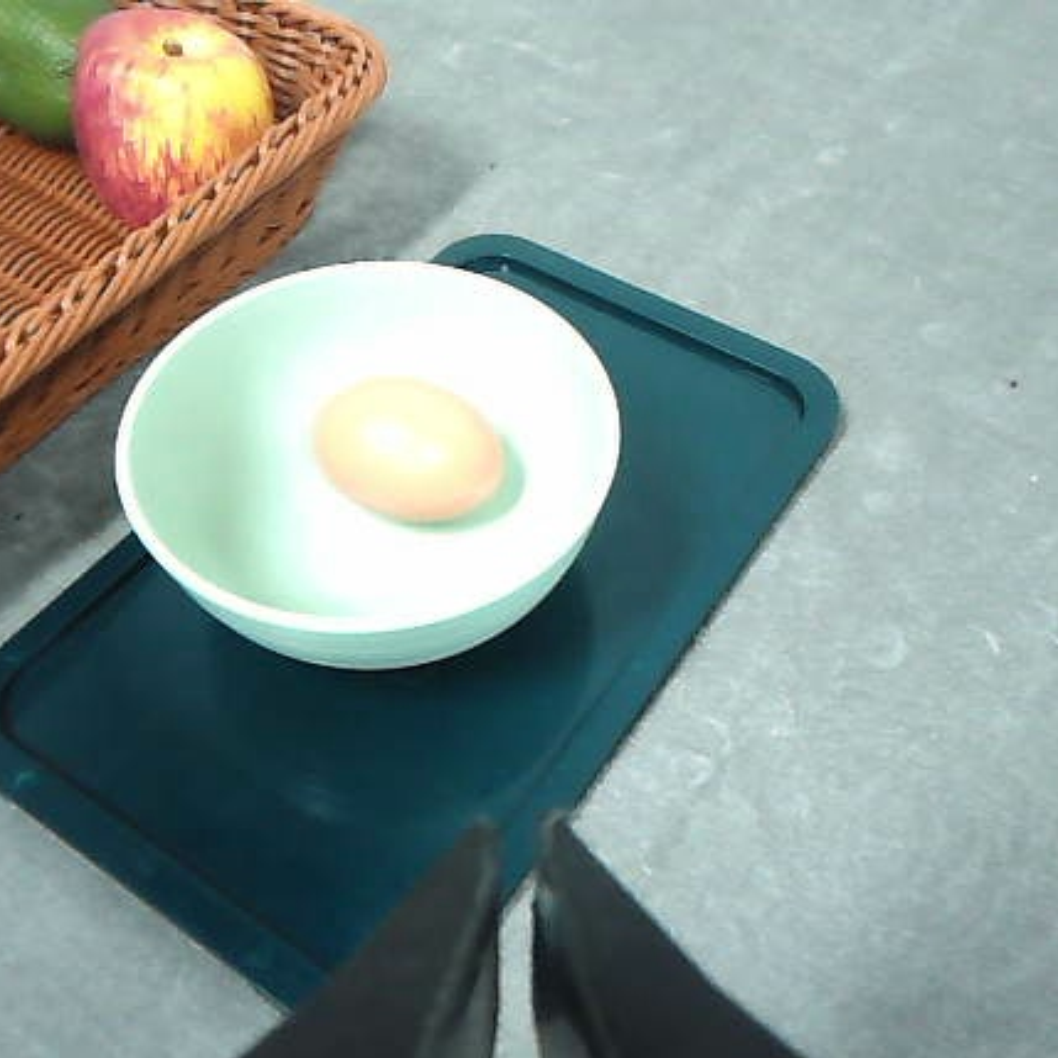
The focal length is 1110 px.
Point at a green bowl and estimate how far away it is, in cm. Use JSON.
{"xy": [309, 573], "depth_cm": 33.7}
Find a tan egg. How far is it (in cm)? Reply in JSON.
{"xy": [408, 450], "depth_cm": 33.6}
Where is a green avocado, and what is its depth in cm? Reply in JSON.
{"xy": [18, 43], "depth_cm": 41.8}
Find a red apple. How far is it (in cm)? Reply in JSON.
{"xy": [173, 99], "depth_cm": 37.3}
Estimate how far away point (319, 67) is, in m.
0.42
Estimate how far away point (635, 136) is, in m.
0.48
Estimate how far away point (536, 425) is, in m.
0.34
